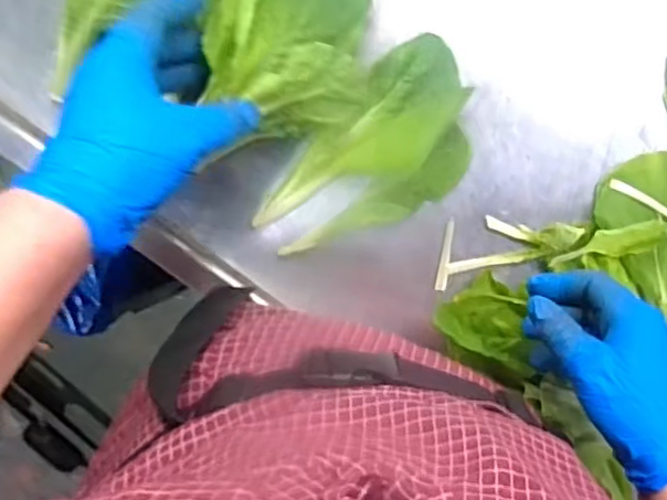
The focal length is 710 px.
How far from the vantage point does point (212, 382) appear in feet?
1.41

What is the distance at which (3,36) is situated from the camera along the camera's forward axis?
53.8 cm

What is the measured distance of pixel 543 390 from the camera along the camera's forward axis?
0.49m

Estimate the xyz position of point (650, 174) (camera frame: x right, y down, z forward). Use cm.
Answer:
(22.5, -5.4, 46.9)

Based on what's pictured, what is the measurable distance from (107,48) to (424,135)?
0.20 m

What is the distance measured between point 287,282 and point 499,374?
16.7cm

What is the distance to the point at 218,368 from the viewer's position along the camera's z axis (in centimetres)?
43.6

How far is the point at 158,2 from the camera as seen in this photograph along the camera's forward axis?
17.08 inches

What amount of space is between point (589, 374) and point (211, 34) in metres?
0.31

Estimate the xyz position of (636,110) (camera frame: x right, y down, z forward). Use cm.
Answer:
(21.9, -10.1, 48.1)

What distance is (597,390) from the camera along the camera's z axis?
1.237 ft

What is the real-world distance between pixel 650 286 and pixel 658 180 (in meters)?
0.08

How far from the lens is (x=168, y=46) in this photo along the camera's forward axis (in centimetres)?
44.5

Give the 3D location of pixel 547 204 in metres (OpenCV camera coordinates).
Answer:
(0.157, -0.033, 0.497)

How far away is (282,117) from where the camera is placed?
0.49m

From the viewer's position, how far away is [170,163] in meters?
0.40

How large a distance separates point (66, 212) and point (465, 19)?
298mm
